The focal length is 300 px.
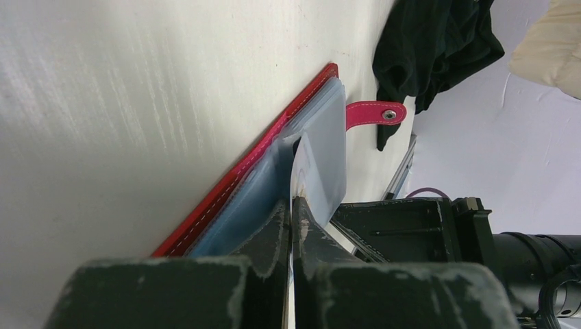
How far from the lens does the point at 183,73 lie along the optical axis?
0.299 feet

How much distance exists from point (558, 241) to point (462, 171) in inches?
17.69

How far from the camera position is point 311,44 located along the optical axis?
15.6cm

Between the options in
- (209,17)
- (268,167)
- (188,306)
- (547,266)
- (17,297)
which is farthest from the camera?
(547,266)

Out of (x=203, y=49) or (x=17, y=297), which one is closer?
(x=17, y=297)

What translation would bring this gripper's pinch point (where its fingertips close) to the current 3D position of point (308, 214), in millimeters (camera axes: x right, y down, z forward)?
(7, 0, -35)

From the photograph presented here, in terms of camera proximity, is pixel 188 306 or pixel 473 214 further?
pixel 473 214

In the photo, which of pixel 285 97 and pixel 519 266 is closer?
pixel 285 97

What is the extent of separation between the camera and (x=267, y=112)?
13.5 cm

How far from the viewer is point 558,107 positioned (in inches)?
18.96

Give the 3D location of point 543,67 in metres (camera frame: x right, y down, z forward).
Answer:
(0.132, -0.052, 0.156)

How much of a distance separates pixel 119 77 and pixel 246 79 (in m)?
0.051

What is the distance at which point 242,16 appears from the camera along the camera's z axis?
0.107 meters

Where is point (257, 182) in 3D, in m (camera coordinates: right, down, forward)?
(-0.016, 0.007, 0.129)

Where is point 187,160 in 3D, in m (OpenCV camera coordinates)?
(-0.037, -0.002, 0.101)

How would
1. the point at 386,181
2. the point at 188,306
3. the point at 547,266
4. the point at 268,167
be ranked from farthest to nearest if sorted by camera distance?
the point at 386,181, the point at 547,266, the point at 268,167, the point at 188,306

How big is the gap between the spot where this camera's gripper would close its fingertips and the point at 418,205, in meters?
0.117

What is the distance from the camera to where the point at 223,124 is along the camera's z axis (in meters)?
0.112

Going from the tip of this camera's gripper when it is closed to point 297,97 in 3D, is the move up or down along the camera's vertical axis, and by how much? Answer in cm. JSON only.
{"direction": "up", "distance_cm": 5.4}

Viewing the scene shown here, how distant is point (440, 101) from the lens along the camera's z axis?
1.891 feet

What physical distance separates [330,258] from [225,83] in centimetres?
7.2

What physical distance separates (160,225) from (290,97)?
0.284 ft

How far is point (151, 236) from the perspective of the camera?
0.095m

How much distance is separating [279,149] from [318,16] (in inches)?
2.95

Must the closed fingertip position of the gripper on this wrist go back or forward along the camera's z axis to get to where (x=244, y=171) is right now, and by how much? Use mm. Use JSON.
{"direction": "back", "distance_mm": 23}

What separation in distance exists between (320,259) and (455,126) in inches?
23.89

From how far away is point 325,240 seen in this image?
89 millimetres
